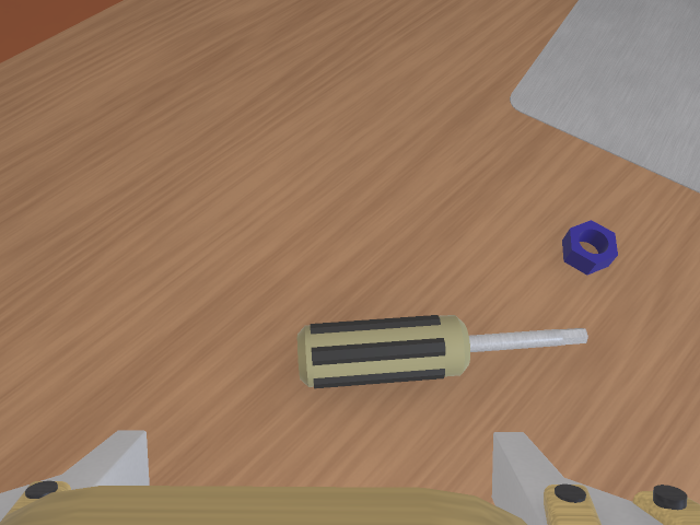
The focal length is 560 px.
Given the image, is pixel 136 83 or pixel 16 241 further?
pixel 136 83

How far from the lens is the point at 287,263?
24.4cm

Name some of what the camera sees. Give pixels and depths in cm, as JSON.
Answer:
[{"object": "screwdriver", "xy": [405, 349], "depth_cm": 20.0}, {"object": "nut", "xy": [594, 238], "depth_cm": 24.8}]

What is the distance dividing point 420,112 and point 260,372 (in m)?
0.156

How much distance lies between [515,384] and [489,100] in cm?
15.3

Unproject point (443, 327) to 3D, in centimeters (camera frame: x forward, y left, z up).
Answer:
(20.5, -3.4, -2.4)

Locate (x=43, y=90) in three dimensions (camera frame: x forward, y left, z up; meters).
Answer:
(0.293, 0.159, 0.089)

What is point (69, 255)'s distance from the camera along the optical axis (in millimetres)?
244

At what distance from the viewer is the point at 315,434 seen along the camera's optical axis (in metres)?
0.208

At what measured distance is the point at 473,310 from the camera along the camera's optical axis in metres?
0.234

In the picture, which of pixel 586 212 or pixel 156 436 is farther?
pixel 586 212

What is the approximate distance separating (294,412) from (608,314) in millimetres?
135

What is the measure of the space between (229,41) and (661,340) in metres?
0.262

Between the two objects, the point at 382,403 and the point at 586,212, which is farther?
the point at 586,212

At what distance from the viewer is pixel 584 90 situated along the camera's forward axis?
11.77 inches

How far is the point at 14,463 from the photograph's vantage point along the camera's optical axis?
7.91 inches

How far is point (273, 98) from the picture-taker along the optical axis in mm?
292

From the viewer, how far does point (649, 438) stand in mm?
209
